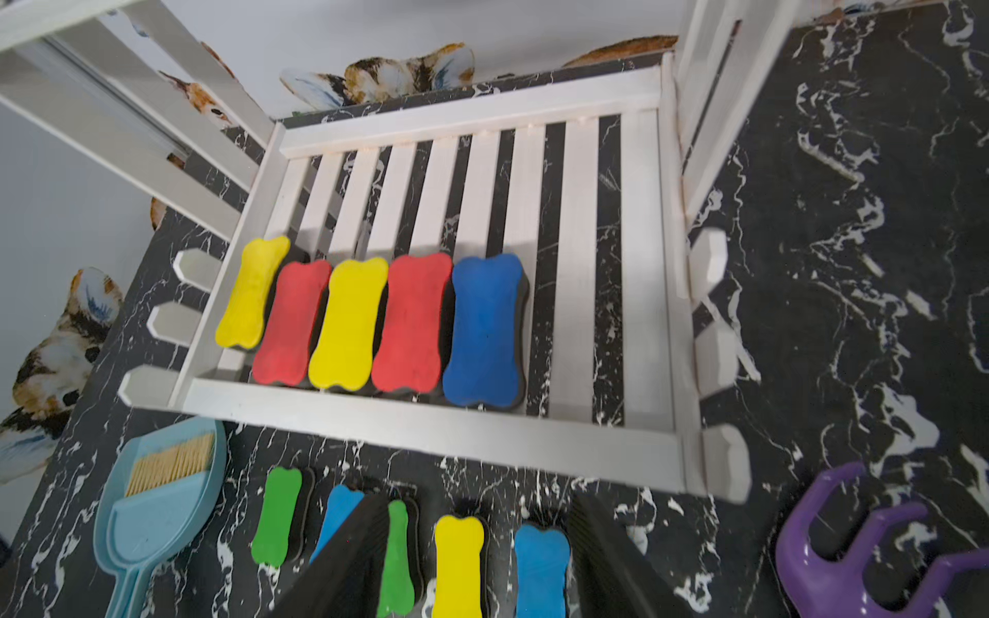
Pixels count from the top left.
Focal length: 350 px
range to the purple-pink toy rake from gripper tips - 0.25m
end effector advance needed to reach the blue eraser at (482, 376) - 0.07m
the red eraser at (279, 361) offset from gripper (L/R) - 0.11m left
the red eraser at (279, 361) distance along gripper axis - 0.10m
